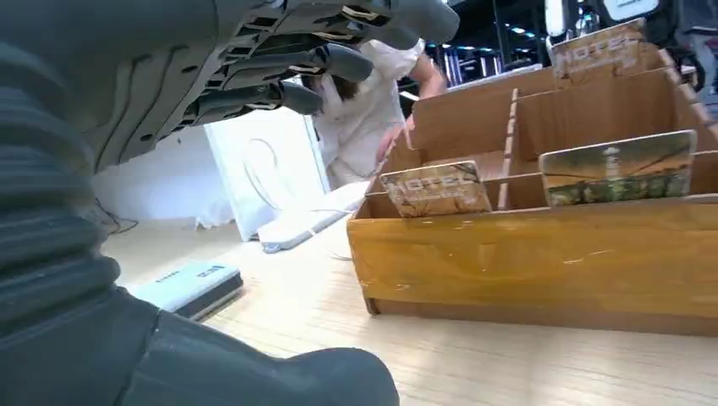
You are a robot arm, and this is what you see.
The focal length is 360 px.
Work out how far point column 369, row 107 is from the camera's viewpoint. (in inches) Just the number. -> 36.7
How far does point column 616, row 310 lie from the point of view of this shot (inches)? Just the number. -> 7.2
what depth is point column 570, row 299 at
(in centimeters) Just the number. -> 19.3
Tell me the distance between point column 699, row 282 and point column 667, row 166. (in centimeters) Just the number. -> 5.9
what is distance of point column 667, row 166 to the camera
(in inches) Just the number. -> 5.9
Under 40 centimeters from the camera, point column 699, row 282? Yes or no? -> Yes.
